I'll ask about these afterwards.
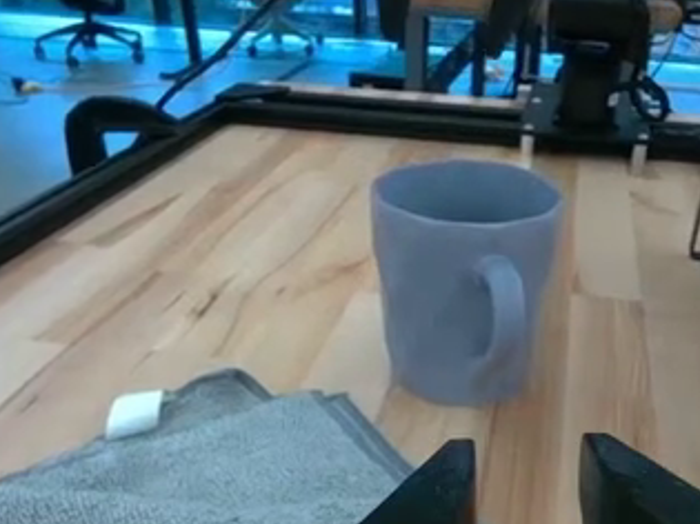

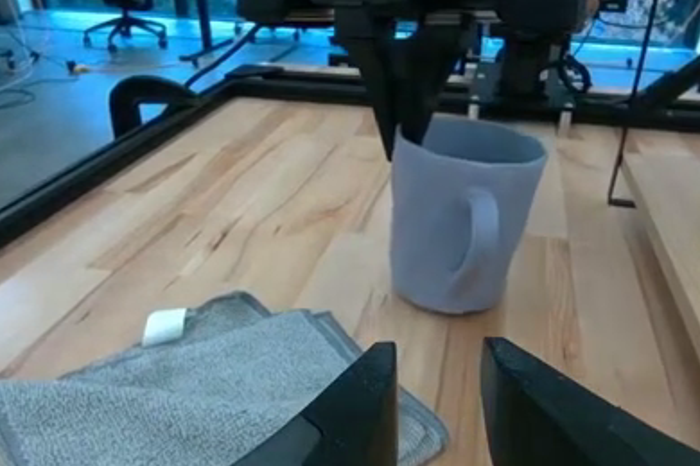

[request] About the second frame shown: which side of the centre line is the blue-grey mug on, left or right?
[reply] right
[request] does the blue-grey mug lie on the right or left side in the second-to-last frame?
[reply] right
